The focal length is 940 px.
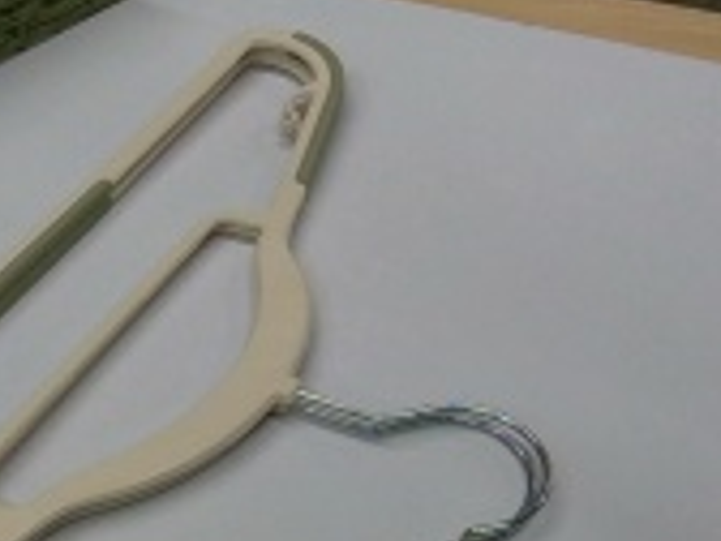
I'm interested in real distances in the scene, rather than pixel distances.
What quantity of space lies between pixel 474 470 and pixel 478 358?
0.04m

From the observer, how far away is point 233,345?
1.000 feet

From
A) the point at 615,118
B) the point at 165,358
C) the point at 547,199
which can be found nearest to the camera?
the point at 165,358

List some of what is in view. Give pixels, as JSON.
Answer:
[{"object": "hanger", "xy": [272, 311]}]

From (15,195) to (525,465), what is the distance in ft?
0.80

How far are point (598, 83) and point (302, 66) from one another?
13.2cm

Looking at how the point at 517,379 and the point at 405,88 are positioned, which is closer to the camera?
the point at 517,379

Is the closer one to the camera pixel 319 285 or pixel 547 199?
pixel 319 285

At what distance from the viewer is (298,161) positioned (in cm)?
37.9

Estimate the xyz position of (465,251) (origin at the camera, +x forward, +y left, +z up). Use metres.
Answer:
(0.337, -0.036, 0.006)

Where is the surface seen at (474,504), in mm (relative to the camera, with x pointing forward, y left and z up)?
(250, -30, -63)

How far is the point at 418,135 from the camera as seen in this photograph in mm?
402

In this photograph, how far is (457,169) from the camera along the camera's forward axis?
0.38 m

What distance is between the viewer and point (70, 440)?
273mm

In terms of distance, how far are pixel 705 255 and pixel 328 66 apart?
18.7cm

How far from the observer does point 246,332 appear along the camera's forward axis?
12.14 inches

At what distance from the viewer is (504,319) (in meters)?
0.31

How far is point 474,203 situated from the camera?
36.0 cm
